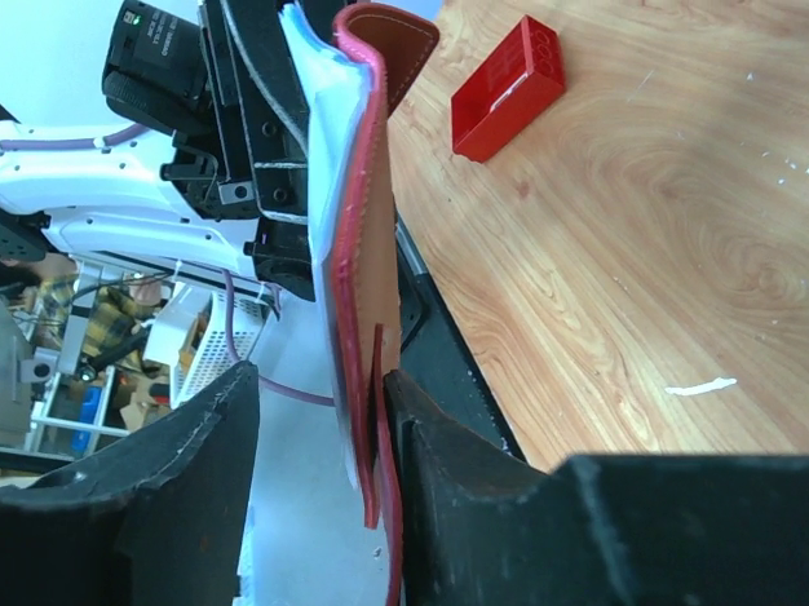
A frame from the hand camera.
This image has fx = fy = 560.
Q: Along the viewing direction, how far away is the red block at (516, 84)? [m]
A: 0.422 meters.
Q: For the red block at (516, 84), what's the left/right correction for the gripper? [m]
A: That's 0.139 meters to the right.
